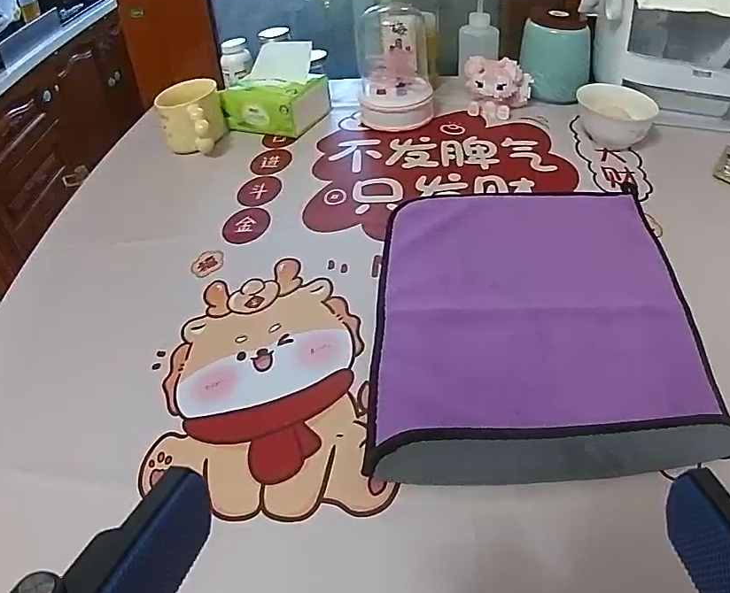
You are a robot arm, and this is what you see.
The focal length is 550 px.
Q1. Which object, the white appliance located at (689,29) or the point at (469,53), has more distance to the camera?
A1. The point at (469,53).

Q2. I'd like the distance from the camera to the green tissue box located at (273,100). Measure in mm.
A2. Approx. 709 mm.

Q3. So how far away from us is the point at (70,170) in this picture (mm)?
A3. Approx. 1679 mm.

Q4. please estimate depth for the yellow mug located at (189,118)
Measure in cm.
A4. Approx. 68.9 cm.

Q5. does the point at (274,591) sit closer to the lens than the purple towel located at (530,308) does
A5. Yes.

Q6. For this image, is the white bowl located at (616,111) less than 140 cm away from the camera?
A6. Yes.

